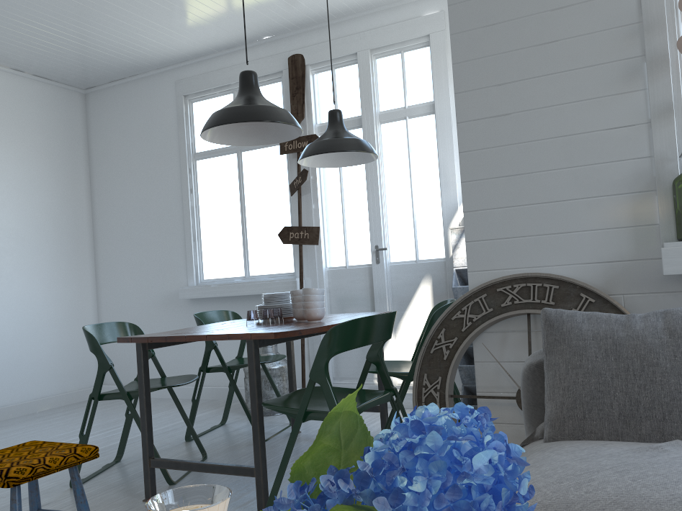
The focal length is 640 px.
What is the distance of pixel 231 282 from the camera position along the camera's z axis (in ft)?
22.1

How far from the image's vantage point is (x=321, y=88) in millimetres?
6304

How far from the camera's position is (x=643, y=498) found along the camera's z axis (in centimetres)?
167

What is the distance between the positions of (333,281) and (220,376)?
170 cm

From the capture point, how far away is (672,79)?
9.02 feet

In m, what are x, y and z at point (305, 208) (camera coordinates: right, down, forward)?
(-0.35, -0.46, 6.29)

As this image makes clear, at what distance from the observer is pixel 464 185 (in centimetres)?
316

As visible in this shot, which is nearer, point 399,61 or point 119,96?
point 399,61

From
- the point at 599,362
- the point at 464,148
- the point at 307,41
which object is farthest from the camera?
the point at 307,41

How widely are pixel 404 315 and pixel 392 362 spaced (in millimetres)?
1514

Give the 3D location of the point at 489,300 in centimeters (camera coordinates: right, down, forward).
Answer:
(71, 21, 303)

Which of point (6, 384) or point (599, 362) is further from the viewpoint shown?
point (6, 384)

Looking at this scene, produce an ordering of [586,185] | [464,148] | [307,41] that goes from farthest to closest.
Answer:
[307,41] → [464,148] → [586,185]

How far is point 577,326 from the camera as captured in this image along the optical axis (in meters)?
2.38

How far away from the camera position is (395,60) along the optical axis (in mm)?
5941

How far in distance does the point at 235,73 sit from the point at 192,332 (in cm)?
374

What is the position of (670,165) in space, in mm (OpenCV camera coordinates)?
(1409, -387, 2725)

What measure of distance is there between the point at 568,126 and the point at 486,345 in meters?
1.10

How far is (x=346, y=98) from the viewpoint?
6.18m

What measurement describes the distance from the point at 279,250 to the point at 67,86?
3337 millimetres

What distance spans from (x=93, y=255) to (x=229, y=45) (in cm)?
300

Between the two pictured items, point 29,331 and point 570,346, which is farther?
point 29,331

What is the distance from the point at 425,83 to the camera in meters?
5.80
